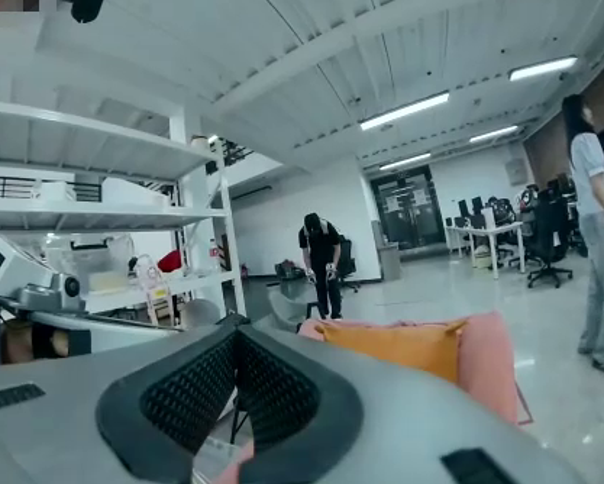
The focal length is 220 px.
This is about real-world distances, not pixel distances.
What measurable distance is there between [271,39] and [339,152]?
11.121 ft

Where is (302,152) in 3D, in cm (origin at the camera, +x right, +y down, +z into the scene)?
(5.7, -176.4, 419.3)

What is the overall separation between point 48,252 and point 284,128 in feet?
10.834

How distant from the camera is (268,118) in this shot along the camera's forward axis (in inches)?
107.55

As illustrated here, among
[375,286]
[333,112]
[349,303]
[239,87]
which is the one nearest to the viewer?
[239,87]

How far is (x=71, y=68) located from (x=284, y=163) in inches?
133.48

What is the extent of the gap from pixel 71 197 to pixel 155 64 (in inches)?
61.30

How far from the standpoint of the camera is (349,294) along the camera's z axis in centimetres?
426.7

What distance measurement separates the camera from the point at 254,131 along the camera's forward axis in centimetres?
284.3

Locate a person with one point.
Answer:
(326,260)

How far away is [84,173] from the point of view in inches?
36.72

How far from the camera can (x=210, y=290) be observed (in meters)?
1.672

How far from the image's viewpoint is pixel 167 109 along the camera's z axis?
1569 millimetres

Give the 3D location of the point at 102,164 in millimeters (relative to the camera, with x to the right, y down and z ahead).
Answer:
(-1281, -495, 971)

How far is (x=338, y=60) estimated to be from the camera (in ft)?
6.273

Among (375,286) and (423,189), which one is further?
(423,189)

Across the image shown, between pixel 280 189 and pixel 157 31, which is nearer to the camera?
pixel 157 31

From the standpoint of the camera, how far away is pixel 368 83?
7.937ft
